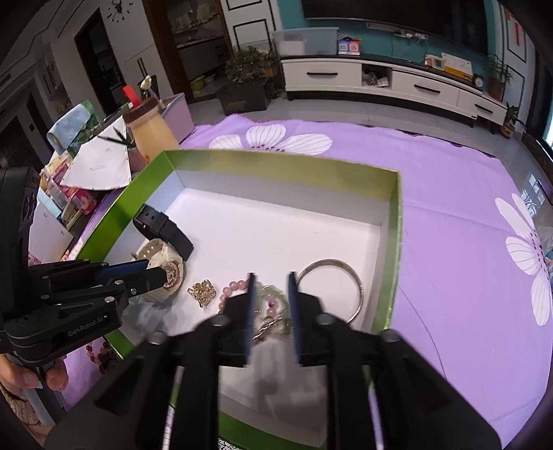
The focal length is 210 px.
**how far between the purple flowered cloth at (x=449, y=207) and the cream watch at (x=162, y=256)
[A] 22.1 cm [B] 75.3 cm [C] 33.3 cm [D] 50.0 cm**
[C]

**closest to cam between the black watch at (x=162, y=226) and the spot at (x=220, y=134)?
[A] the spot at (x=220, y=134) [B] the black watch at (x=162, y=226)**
[B]

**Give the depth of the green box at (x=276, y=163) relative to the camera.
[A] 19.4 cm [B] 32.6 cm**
[A]

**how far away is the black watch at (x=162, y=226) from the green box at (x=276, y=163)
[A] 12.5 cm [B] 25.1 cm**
[A]

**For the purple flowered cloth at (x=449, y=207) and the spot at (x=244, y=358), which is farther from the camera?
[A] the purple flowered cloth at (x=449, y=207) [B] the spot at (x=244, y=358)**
[A]

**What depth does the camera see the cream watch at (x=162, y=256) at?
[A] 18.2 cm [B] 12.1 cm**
[A]

